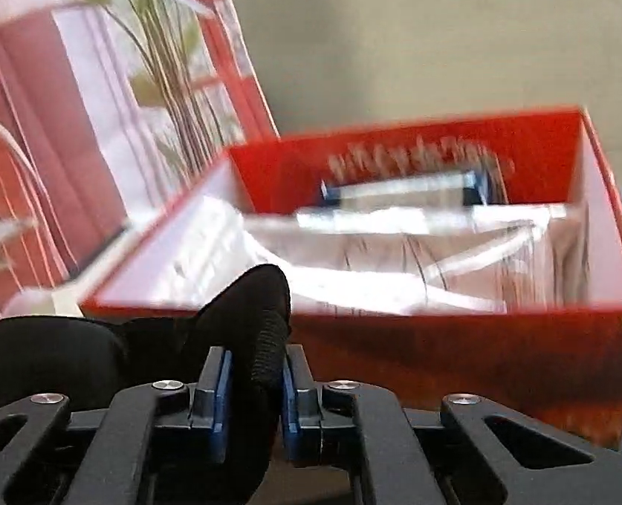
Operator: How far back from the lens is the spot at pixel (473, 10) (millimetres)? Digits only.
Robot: 1492
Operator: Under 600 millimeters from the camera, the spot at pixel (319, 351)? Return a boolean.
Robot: True
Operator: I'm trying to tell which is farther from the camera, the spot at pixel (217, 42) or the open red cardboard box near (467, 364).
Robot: spot at pixel (217, 42)
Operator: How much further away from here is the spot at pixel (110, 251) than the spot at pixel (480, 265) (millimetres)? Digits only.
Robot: 365
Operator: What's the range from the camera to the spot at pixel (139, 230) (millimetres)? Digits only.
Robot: 713
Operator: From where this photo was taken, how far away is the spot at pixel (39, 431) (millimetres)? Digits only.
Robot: 75
